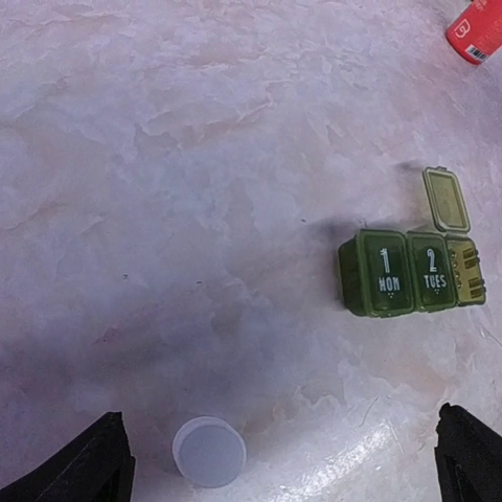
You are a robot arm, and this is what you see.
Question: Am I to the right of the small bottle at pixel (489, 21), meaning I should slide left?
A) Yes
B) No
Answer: B) No

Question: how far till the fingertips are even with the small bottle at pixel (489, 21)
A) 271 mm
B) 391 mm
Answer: A) 271 mm

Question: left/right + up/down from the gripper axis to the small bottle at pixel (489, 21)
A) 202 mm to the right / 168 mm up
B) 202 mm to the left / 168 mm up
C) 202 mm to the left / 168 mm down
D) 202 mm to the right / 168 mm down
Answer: A) 202 mm to the right / 168 mm up

